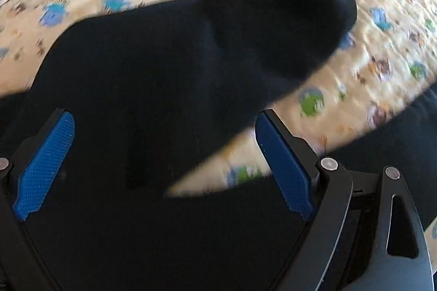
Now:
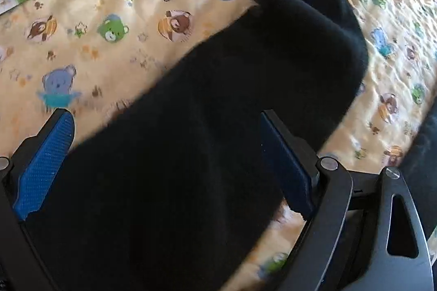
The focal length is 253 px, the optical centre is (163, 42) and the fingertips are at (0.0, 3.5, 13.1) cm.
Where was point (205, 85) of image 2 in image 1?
[218, 11]
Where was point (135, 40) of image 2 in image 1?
out of view
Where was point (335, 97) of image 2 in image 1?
[323, 44]
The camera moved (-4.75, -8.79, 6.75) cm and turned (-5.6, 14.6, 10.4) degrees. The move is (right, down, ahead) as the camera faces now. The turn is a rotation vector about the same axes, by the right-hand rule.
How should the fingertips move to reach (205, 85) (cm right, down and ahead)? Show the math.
Match in image 1: (218, 11)
Lens distortion: small
Without the rotation = (218, 11) rotated by (5.6, -14.6, -10.4) degrees = (145, -17)
Shift in y = -17 - 85 = -102 px
Pixels from centre = -17 - 42 = -59 px
Depth = (focal length · move down - pixels from centre · move ahead) / shift = (253 · (-8.79) - (-59) · 6.75) / (-102) = (-2223.87 - (-398.25)) / (-102) = -1825.62 / (-102) = 17.9 cm
Right of the camera = (x - centre x) · depth / focal length = (205 - 163) · 17.9 / 253 = 3.0 cm
Down from the camera = (y - centre y) · depth / focal length = (85 - 42) · 17.9 / 253 = 3.0 cm
From the fingertips = (right, down, depth) - fingertips = (3.0, 3.0, 17.9) - (0.0, 3.5, 13.1) = (3.0, -0.5, 4.8) cm
Would closing now pinch that exact spot? no
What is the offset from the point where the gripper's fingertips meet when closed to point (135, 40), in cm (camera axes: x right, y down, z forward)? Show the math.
Match in image 1: out of view, so can't triangulate
Depth by eye ≈ 19.8 cm
Right of the camera = (x - centre x) · depth / focal length = (135 - 163) · 19.8 / 253 = -2.2 cm
Down from the camera = (y - centre y) · depth / focal length = (40 - 42) · 19.8 / 253 = -0.2 cm
From the fingertips = (right, down, depth) - fingertips = (-2.2, -0.2, 19.8) - (0.0, 3.5, 13.1) = (-2.2, -3.7, 6.7) cm
Would closing now pinch that exact spot? no
